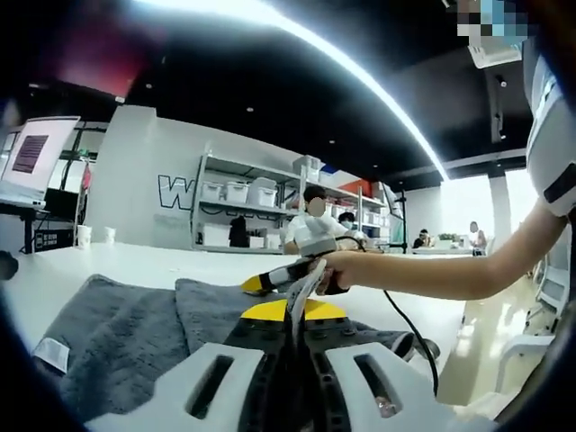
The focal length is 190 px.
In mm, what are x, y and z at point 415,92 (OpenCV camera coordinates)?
(1747, -1741, 1834)

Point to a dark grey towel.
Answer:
(117, 337)

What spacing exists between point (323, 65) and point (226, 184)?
1933 millimetres

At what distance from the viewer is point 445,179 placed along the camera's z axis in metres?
3.966

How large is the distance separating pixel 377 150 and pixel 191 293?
4.061 metres

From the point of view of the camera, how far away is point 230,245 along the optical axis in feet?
8.183

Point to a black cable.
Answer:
(405,315)

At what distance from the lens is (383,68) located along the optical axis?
1.593 metres

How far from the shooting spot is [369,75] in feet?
5.071

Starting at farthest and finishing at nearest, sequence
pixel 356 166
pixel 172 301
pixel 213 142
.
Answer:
pixel 356 166 > pixel 213 142 > pixel 172 301

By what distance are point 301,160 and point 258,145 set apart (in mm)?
816

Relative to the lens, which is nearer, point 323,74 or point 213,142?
point 323,74

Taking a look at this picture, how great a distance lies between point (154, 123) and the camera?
6.992 ft

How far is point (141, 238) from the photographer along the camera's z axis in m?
2.009

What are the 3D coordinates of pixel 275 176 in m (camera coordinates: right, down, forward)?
(-0.247, -0.610, 2.954)

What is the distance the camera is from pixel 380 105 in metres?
2.284

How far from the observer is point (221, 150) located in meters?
2.837

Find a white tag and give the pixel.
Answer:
(49, 353)

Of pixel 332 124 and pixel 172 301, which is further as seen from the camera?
pixel 332 124

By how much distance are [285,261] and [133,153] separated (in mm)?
2615
